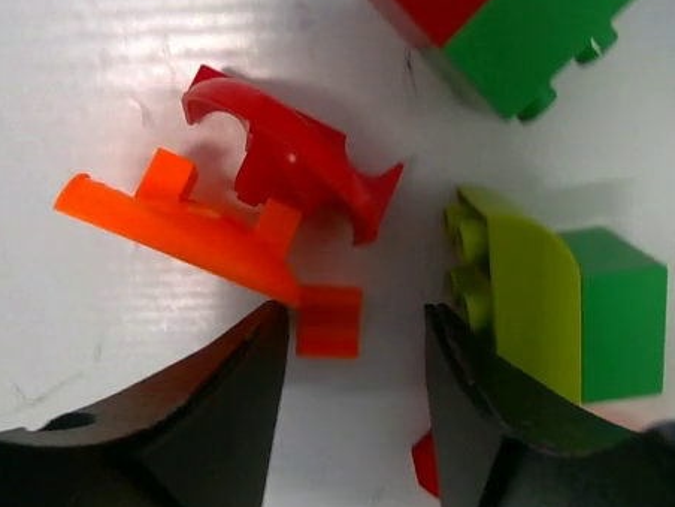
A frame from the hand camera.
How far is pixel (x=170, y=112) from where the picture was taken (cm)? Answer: 13.8cm
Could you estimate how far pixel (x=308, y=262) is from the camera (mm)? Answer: 150mm
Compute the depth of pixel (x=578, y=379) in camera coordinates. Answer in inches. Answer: 5.0in
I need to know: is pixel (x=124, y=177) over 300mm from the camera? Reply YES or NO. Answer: NO
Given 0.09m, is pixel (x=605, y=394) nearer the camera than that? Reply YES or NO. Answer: NO
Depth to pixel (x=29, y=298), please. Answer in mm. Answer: 152mm
